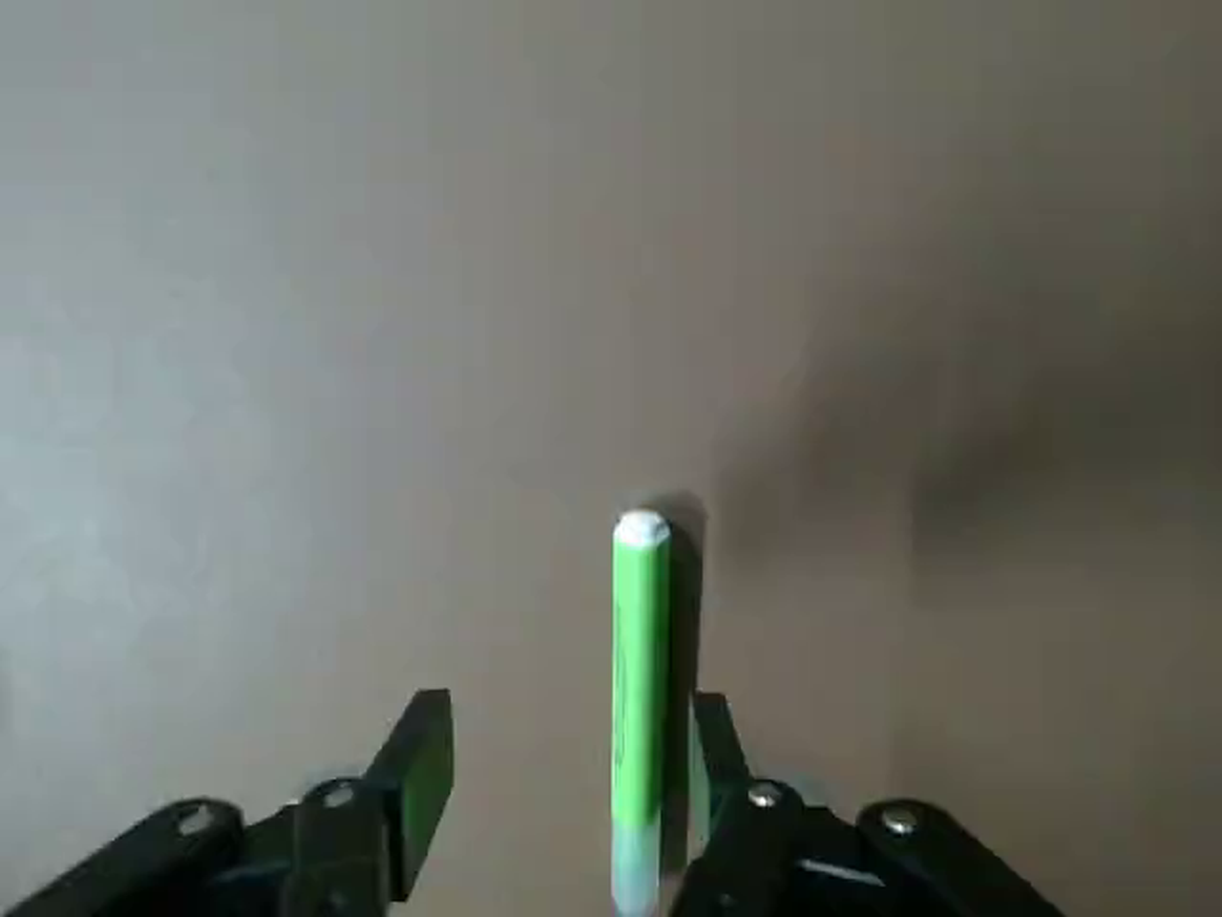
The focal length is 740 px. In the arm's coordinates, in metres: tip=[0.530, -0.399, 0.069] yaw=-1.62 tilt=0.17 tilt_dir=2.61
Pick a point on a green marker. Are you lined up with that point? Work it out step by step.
Green marker: at (642, 688)
Going straight down, the gripper lands at: (601, 594)
Error right in the image ≈ 0.012 m
Error up in the image ≈ -0.024 m
Image right, in the arm's axes = (cos(yaw), sin(yaw)) = (cos(-1.62), sin(-1.62)) = (-0.049, -0.999)
Image up, in the arm's axes = (-sin(yaw), cos(yaw)) = (0.999, -0.049)
Move = error right × image right + error up × image up = 0.012 × (-0.049, -0.999) + (-0.024) × (0.999, -0.049) = (-0.025, -0.011) m
Goal = tip + move = (0.530, -0.399) + (-0.025, -0.011) = (0.505, -0.410) m
Length of the move = √((-0.025)² + (-0.011)²) = 0.027 m
Lined up (within 0.02 m)? 0.027 ≥ 0.02, so no
